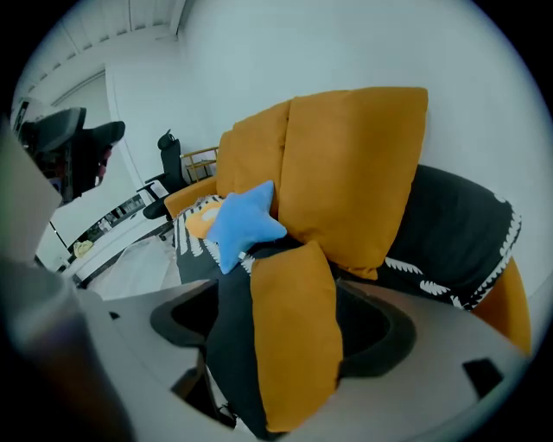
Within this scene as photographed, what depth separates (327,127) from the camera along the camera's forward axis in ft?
0.86

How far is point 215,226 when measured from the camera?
463 millimetres

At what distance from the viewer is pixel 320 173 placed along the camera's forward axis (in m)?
0.30

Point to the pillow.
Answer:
(294, 328)

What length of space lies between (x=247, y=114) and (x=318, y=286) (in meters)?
0.87

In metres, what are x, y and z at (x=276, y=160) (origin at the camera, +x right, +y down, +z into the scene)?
(0.006, -0.215, 0.442)

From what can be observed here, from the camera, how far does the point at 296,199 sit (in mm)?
376

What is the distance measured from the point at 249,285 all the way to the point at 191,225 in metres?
0.44

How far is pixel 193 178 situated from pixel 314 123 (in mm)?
1698

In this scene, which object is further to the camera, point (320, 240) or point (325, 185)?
point (320, 240)

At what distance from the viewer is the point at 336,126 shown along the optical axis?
245mm

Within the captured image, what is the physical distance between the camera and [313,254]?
0.819ft

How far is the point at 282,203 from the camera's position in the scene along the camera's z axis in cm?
43.4

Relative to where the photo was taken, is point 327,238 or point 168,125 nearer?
point 327,238

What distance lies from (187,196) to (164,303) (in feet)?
3.50

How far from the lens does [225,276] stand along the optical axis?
1.243ft

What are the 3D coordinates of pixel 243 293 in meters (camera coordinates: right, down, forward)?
(-0.086, 0.197, 0.323)

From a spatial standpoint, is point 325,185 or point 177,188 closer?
point 325,185
